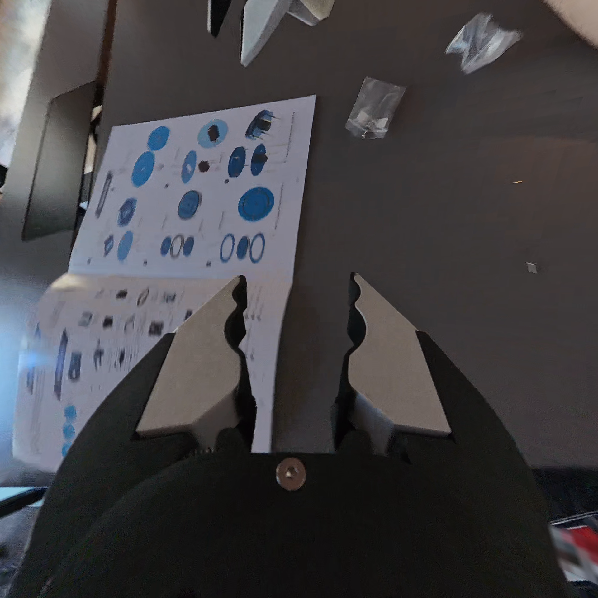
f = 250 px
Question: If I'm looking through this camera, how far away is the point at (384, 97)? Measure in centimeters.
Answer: About 25 cm

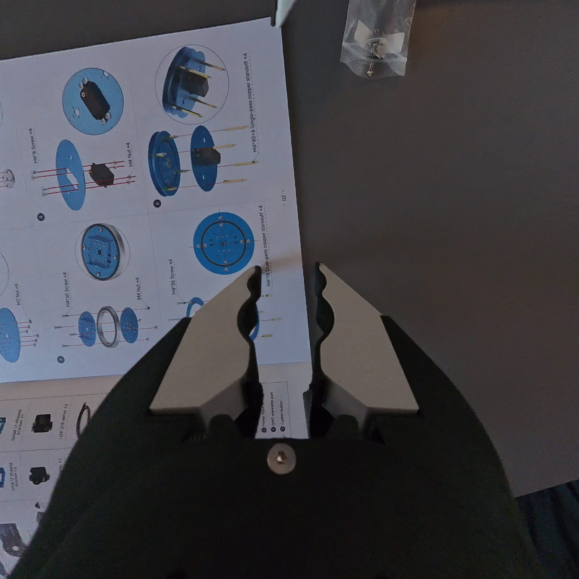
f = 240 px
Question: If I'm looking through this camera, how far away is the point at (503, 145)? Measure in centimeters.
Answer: About 14 cm

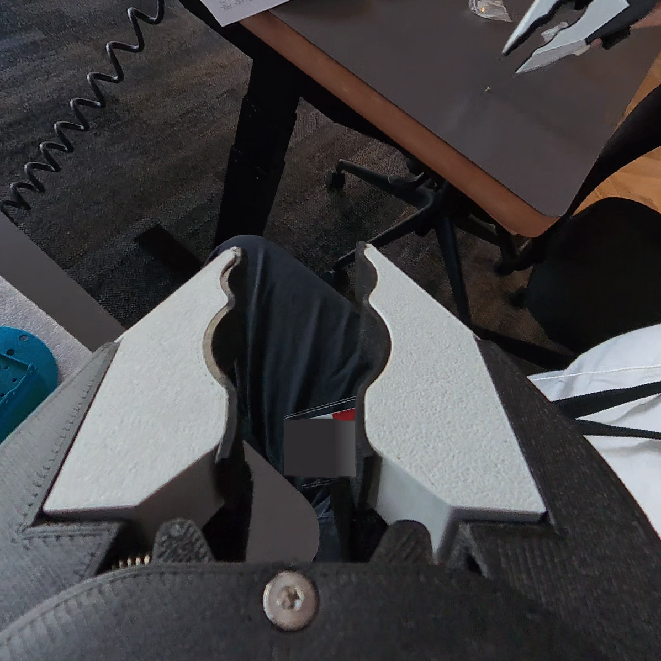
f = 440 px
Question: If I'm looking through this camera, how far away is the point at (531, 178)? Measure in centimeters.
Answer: About 43 cm

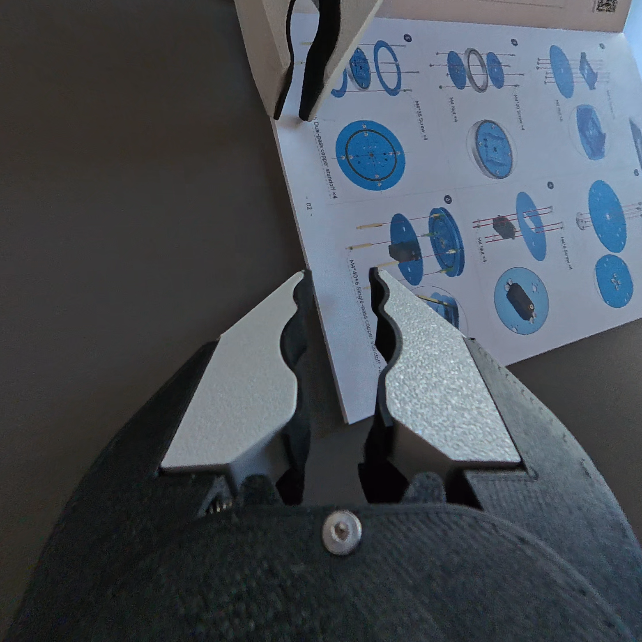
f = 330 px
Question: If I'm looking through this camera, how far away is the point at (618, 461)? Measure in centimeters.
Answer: About 19 cm

